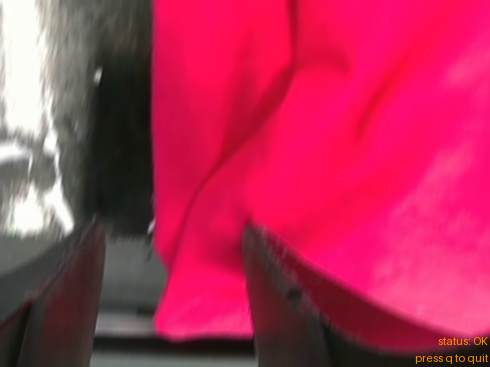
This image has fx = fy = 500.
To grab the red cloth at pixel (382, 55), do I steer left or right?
right

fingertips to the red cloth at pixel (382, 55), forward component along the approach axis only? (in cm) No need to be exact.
3

